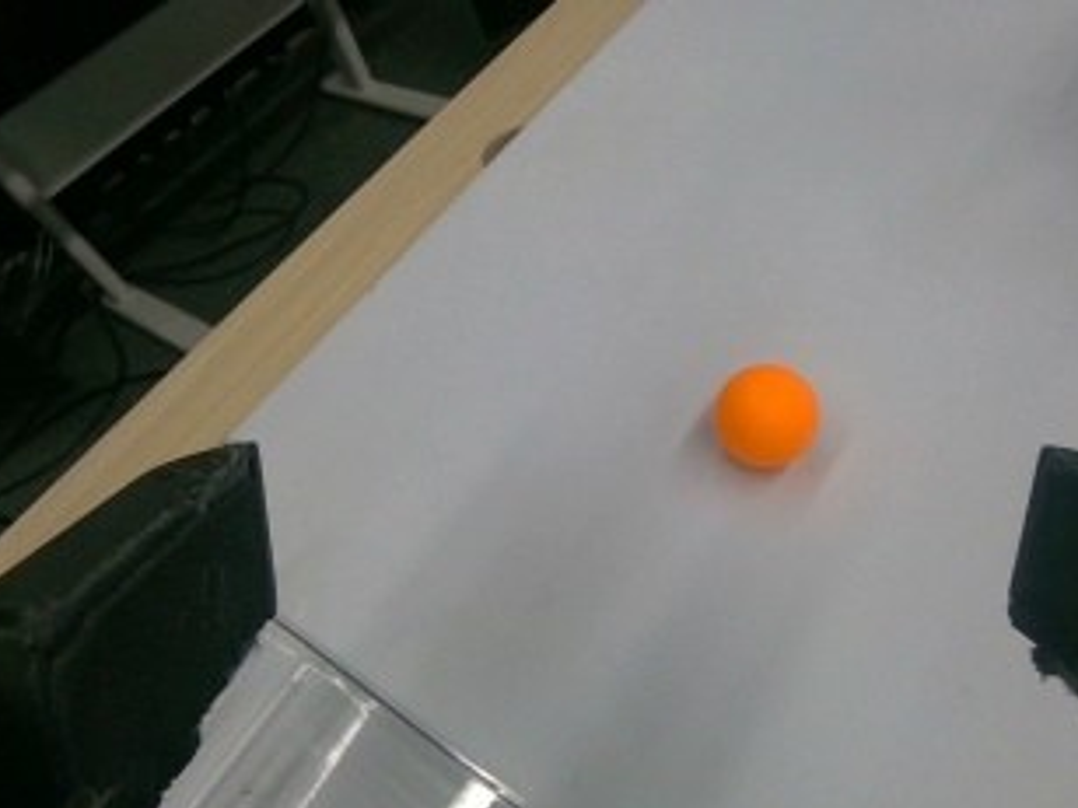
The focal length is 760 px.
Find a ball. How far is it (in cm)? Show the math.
Pixel: (768, 417)
Endpoints: (712, 417), (820, 417)
Size in pixels = 820 - 712 = 108 px
Physical size: about 4.1 cm
Distance from the camera = focal length * physical size / size in pixels = 760 * 4.1 / 108 = 28.9 cm
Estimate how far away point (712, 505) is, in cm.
30.8
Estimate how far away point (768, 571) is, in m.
0.288
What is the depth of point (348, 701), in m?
0.294
